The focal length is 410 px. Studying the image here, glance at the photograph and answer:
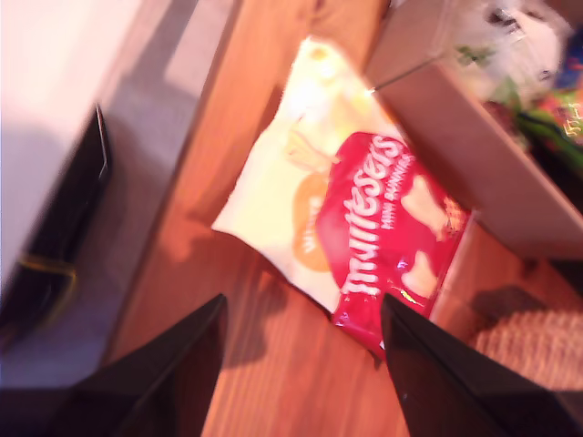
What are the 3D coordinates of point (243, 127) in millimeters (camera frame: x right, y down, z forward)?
(-29, -50, 220)

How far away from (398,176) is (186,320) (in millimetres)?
160

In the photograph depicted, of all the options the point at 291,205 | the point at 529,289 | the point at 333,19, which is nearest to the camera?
the point at 291,205

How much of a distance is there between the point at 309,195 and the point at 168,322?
89 millimetres

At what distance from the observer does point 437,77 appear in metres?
0.22

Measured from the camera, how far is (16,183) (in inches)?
6.18

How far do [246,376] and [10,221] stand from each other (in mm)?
122

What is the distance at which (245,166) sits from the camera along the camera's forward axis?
19.7cm

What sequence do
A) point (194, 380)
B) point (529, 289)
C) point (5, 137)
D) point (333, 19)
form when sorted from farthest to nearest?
1. point (529, 289)
2. point (333, 19)
3. point (5, 137)
4. point (194, 380)

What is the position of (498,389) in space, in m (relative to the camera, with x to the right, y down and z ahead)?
(0.038, 0.032, 0.078)

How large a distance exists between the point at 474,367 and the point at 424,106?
0.637 feet

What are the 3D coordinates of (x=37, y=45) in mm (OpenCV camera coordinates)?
(-101, -68, 161)

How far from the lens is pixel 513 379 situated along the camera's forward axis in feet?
0.27

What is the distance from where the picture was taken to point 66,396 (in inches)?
2.21

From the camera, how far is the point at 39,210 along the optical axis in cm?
16.0

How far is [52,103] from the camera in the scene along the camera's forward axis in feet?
0.53

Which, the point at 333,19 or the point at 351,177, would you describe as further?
the point at 333,19

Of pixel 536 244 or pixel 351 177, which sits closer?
pixel 351 177

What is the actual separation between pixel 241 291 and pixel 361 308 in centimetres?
6.5

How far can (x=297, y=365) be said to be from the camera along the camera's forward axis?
219 millimetres

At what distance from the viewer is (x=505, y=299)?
12.69 inches

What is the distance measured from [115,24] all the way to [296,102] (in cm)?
8.6

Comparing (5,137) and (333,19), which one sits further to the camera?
(333,19)
